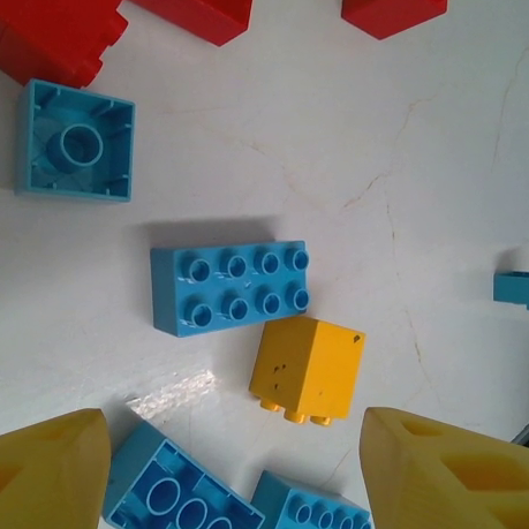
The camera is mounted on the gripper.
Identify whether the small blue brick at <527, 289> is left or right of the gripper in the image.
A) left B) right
B) right
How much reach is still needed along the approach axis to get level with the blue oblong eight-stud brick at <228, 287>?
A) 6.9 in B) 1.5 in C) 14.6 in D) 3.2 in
D) 3.2 in
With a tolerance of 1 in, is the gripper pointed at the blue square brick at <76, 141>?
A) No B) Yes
A) No
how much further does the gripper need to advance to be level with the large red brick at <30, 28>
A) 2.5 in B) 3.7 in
A) 2.5 in
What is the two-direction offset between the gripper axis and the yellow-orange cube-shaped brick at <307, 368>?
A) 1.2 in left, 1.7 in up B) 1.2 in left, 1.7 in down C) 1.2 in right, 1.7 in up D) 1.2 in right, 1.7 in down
D) 1.2 in right, 1.7 in down
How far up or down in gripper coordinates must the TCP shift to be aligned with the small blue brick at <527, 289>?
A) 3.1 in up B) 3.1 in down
B) 3.1 in down
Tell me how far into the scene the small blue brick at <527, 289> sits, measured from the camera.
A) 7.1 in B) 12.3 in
B) 12.3 in
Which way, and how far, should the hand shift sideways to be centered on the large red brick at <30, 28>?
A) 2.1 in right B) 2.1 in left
B) 2.1 in left
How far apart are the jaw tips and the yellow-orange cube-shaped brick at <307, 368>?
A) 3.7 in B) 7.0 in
A) 3.7 in
